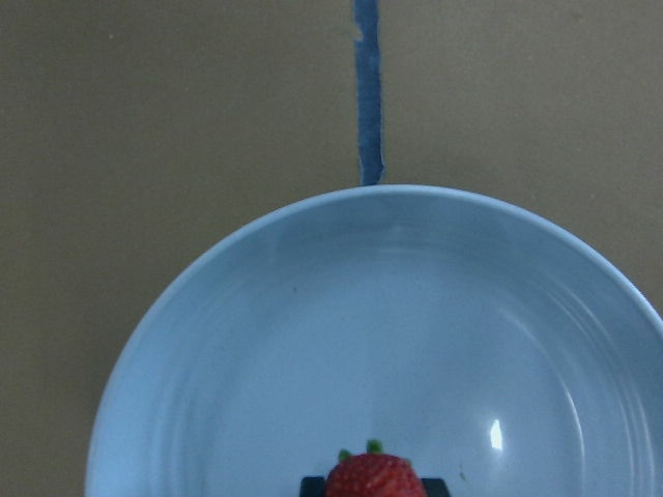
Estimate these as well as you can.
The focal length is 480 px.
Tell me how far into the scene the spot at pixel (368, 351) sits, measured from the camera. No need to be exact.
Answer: roughly 174 mm
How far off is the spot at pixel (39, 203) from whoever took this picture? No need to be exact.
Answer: roughly 181 mm
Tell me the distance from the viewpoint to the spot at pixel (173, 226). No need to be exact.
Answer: roughly 180 mm
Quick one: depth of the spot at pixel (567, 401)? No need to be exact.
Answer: roughly 172 mm
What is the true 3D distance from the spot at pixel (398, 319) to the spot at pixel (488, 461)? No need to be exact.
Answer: roughly 60 mm
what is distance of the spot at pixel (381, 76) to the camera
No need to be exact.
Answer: roughly 180 mm
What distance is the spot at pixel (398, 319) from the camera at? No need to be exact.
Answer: roughly 174 mm
